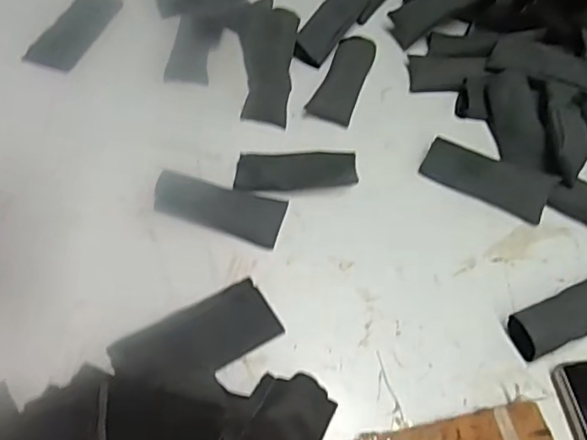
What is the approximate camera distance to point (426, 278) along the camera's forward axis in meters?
0.453

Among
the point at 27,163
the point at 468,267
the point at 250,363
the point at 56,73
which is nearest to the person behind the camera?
the point at 250,363

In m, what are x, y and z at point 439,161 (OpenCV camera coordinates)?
(0.126, -0.050, 0.505)

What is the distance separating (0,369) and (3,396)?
0.072ft

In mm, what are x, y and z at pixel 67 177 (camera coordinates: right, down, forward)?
(-196, -37, 502)

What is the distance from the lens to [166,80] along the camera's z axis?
0.567m

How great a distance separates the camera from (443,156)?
1.659 feet

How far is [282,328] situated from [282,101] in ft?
0.726

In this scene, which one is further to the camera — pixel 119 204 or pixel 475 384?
pixel 119 204

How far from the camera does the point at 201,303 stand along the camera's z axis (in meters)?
0.433

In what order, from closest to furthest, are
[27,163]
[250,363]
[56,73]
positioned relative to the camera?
[250,363], [27,163], [56,73]

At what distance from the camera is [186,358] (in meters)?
0.399

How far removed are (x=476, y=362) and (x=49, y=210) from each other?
1.163 feet

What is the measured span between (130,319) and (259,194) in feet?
0.477

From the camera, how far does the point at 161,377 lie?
0.387m

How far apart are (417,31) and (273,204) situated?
0.255 meters

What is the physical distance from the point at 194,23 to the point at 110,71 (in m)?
0.104

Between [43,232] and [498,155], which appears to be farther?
[498,155]

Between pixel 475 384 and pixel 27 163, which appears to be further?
pixel 27 163

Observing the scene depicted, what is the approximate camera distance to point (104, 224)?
1.549 ft

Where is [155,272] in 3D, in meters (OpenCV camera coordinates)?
(-0.106, 0.041, 0.448)

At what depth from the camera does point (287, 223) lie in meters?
0.473

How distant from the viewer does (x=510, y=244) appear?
0.471m
